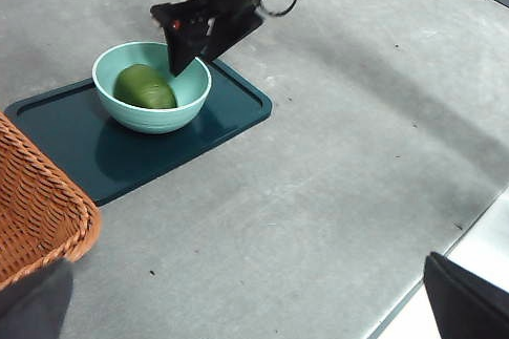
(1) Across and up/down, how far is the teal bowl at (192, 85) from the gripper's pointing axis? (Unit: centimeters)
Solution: To center the teal bowl at (192, 85) on the tool axis, the gripper moves 6.7 cm to the left and 4.5 cm down.
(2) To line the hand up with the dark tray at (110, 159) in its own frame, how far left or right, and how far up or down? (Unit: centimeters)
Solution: Aligning the claw with the dark tray at (110, 159) in the end effector's frame takes 14.2 cm to the left and 10.2 cm down.
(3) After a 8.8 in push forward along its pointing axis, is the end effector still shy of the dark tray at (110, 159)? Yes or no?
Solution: Yes
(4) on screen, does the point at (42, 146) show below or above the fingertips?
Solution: In the image, the point at (42, 146) is above the fingertips.
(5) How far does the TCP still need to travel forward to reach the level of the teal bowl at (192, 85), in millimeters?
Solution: Estimated 427 mm.
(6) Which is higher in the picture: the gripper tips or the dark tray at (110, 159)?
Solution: In the picture, the dark tray at (110, 159) appears higher than the gripper tips.
